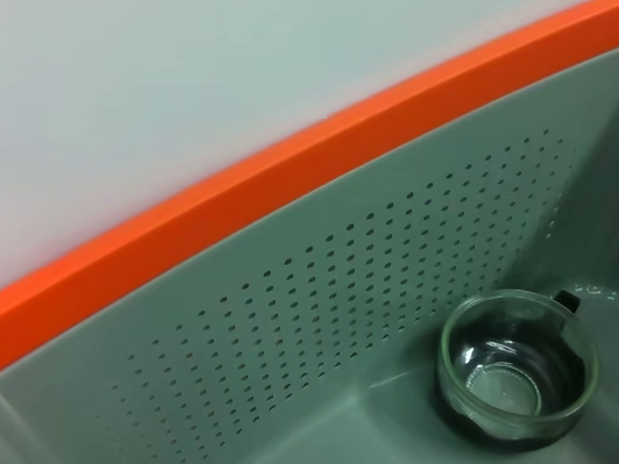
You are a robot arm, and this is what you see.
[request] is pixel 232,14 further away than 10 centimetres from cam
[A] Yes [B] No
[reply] A
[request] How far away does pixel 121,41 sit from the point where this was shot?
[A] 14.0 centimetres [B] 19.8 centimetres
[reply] B
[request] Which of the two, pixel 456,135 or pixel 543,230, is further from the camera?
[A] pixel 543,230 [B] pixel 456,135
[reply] A
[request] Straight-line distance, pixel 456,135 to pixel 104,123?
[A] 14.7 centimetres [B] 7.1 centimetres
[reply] A
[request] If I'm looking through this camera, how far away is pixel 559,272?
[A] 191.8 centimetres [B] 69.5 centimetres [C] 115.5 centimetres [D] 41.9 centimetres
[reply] D
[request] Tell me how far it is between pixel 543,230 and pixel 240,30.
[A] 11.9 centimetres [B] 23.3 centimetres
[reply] B
